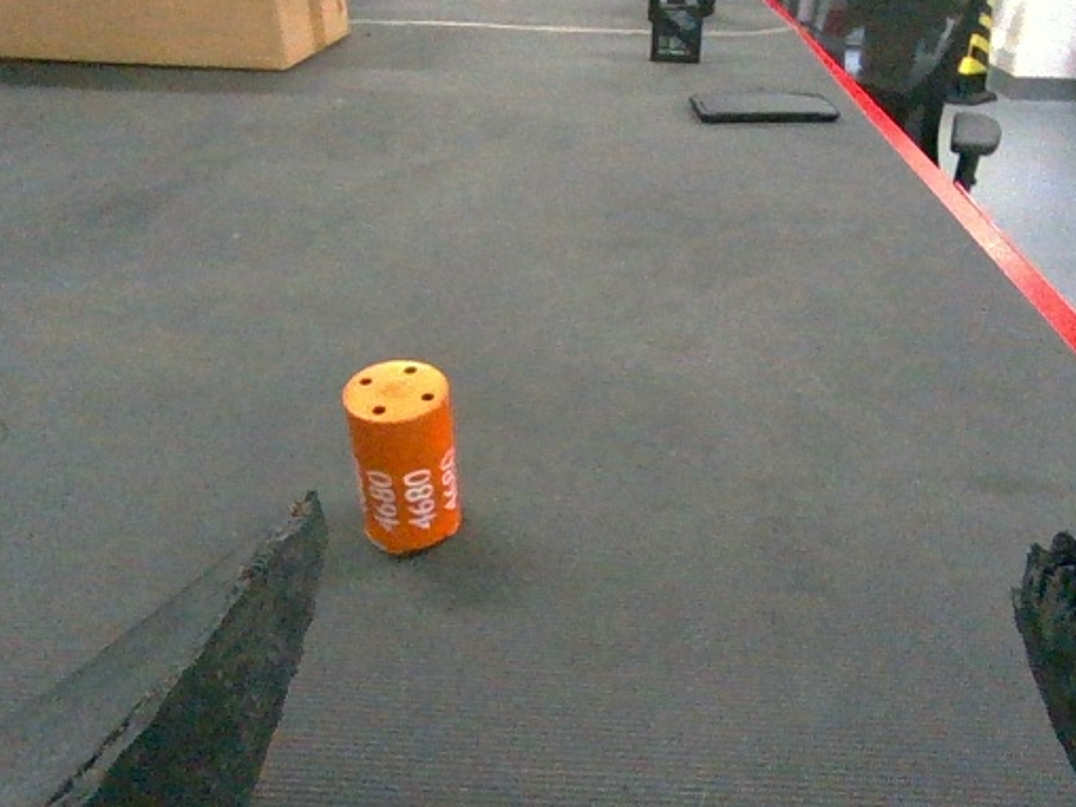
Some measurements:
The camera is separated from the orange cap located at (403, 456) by 14 inches.
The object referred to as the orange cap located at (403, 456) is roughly 3 inches long.
